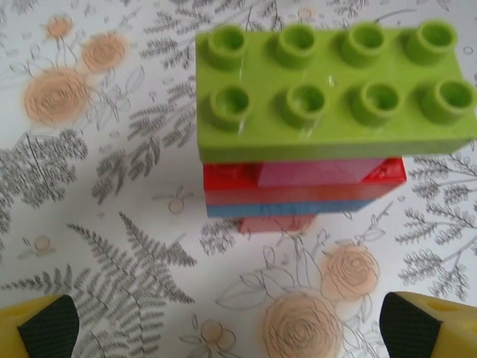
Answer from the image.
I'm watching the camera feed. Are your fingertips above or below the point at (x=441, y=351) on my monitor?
above
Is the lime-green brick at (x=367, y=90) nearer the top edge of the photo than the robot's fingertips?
yes
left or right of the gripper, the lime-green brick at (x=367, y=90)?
right
